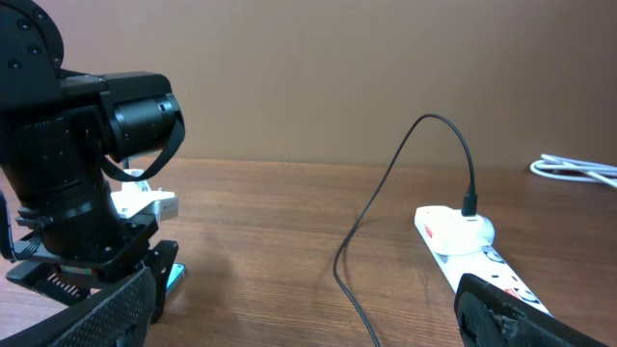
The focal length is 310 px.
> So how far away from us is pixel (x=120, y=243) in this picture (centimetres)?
24.4 cm.
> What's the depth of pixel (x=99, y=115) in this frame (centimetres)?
22.8 cm.
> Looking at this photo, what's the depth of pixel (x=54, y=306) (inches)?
12.8 in.
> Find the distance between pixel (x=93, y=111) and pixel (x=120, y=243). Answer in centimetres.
10.2 cm.
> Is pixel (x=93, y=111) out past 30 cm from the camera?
No.
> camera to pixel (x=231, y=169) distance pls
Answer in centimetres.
63.5 cm.
